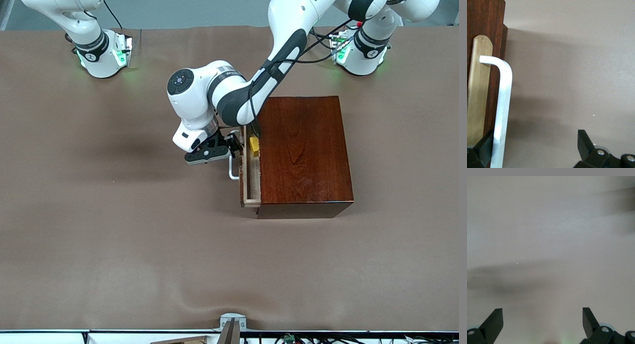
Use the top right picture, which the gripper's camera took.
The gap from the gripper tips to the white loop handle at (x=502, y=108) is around 6.2 cm.
